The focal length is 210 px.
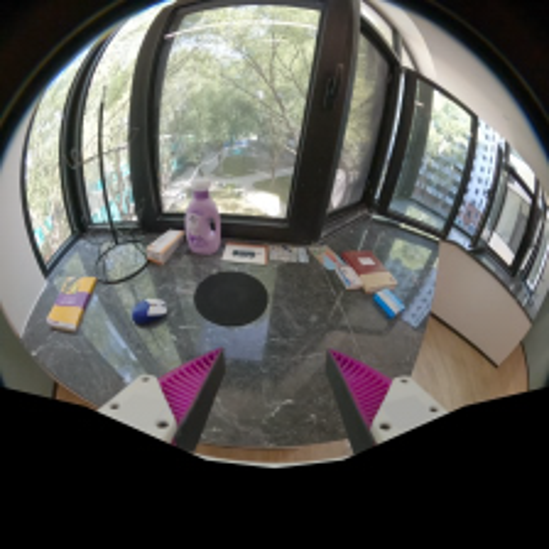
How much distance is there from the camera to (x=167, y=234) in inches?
29.18

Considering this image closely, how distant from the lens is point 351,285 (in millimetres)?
701

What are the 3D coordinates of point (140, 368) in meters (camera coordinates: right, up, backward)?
(-0.315, -0.223, -0.392)

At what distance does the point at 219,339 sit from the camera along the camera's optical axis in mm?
502

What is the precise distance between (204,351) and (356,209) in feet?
3.894

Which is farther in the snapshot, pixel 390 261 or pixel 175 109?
pixel 390 261

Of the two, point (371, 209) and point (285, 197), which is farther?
point (371, 209)

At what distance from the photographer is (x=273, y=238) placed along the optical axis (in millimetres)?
857

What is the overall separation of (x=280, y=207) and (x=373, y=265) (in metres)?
0.438

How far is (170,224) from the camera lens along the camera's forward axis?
78.0cm

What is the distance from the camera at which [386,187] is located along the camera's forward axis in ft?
3.877

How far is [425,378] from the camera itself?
130.3 centimetres

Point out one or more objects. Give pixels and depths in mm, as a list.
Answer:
- flat paper (246, 253): 786 mm
- grey marble table (283, 344): 515 mm
- pink bottle (204, 221): 674 mm

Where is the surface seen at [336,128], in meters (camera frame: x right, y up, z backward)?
(0.201, 0.469, -0.554)

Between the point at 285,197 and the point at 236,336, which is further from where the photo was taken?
the point at 285,197

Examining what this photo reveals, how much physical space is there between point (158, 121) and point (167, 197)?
13.14 inches

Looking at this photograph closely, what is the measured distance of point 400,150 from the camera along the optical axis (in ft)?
3.238

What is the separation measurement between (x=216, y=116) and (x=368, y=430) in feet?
2.723
